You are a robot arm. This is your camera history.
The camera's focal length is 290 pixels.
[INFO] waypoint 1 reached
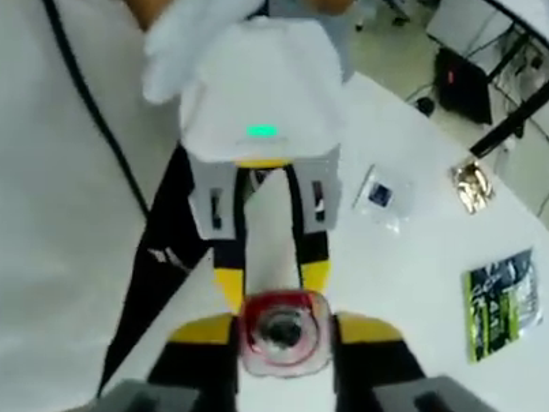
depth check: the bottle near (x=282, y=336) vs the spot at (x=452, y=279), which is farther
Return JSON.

{"answer": "spot at (x=452, y=279)"}

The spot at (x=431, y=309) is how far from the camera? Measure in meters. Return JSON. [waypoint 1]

{"answer_m": 0.262}

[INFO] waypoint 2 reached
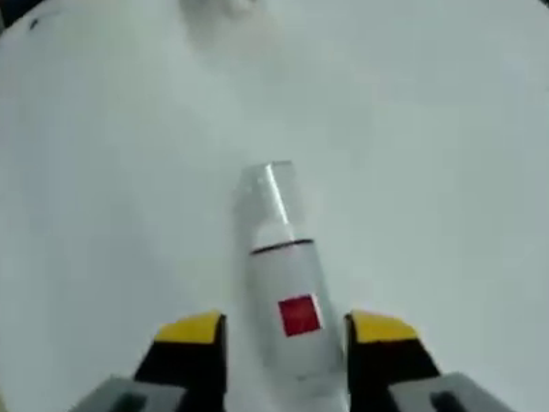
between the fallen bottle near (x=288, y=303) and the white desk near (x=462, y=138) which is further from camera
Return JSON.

{"answer": "white desk"}

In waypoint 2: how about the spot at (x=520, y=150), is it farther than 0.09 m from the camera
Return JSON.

{"answer": true}

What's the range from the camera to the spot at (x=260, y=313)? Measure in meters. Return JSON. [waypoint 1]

{"answer_m": 0.103}

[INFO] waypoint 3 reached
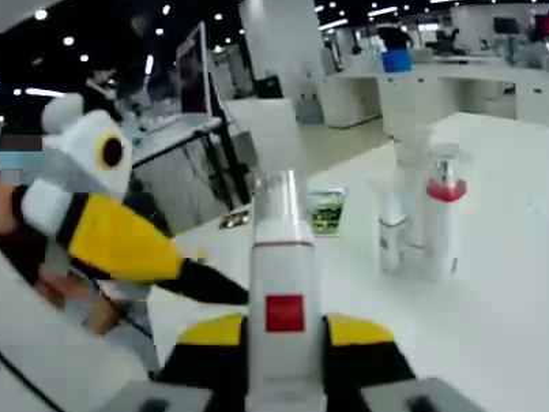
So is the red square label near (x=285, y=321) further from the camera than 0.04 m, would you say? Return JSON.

{"answer": true}

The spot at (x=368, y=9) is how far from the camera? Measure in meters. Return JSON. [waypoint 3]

{"answer_m": 4.756}

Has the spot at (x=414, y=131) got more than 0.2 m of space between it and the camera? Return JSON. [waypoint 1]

{"answer": true}

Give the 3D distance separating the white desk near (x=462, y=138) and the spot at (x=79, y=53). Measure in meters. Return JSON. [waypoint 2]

{"answer_m": 0.366}

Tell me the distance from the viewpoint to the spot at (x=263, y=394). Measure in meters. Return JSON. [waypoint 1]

{"answer_m": 0.238}

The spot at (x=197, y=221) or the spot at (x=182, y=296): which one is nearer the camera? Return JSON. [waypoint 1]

{"answer": "spot at (x=197, y=221)"}

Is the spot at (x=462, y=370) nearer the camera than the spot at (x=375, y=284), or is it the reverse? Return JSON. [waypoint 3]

{"answer": "spot at (x=462, y=370)"}

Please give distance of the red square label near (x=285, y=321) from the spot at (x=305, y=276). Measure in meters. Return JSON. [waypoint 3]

{"answer_m": 0.020}

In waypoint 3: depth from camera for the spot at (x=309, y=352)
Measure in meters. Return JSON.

{"answer_m": 0.096}

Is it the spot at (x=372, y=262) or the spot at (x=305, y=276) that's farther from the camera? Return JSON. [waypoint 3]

{"answer": "spot at (x=372, y=262)"}

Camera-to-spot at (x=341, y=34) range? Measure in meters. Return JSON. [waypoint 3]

{"answer_m": 4.822}

